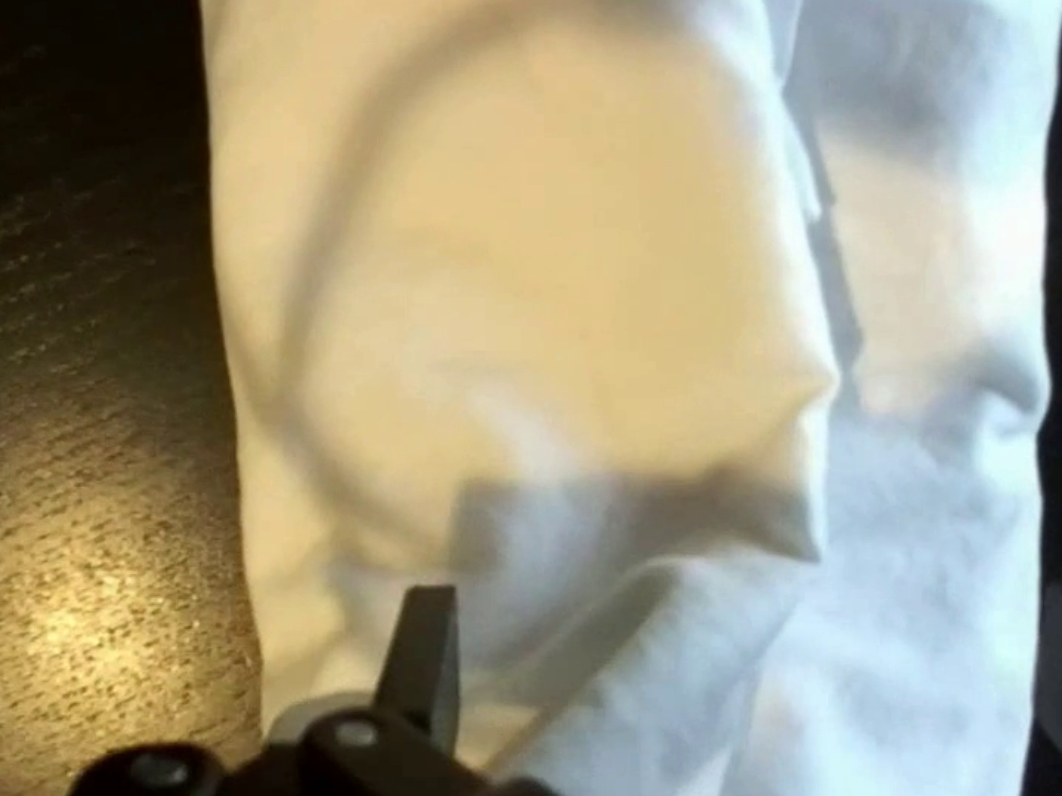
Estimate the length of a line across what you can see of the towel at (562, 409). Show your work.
Actual span ≈ 15.9 cm
Opposite edges: (235, 409), (1043, 409)
Span in pixels = 1043 - 235 = 808 px
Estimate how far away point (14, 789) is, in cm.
23.4
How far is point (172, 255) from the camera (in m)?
0.221
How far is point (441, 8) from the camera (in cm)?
19.0
